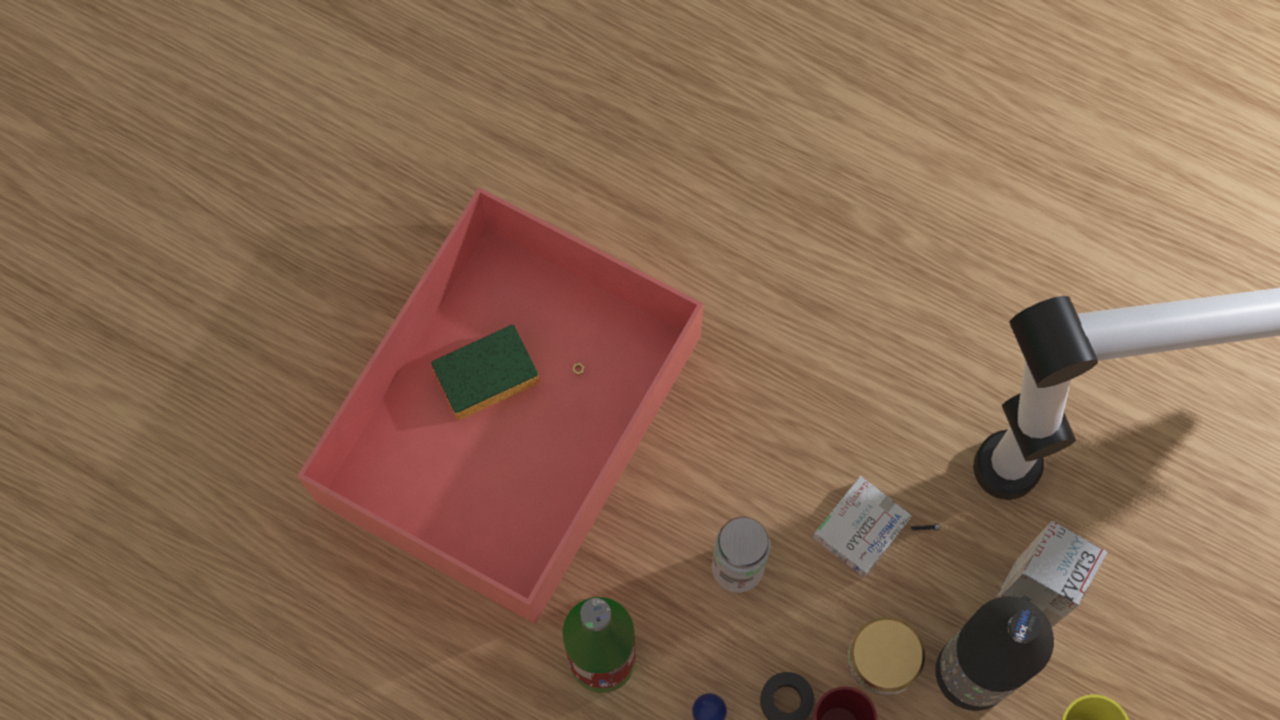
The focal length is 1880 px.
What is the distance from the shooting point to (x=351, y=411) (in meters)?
2.158

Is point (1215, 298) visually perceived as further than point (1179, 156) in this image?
No

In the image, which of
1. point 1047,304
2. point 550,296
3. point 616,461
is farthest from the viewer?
point 550,296

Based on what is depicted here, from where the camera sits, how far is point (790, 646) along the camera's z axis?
7.098 ft

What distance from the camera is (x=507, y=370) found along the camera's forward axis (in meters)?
2.225

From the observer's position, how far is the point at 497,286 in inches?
90.41

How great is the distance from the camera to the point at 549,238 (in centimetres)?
222.7

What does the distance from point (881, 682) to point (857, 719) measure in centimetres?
5.2

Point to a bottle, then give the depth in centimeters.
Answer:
(994,653), 190.2 centimeters

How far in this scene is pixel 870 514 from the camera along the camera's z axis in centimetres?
218.2

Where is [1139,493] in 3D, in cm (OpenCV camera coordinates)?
(58.8, 15.7, 221.7)

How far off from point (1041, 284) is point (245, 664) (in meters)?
1.050

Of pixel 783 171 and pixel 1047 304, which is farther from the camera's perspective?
pixel 783 171

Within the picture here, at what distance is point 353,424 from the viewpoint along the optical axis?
2191 millimetres

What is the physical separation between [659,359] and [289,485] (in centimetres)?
46.4

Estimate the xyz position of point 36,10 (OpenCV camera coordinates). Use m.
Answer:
(-0.775, -0.449, 2.417)

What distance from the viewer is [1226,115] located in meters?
2.366

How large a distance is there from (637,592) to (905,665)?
317mm
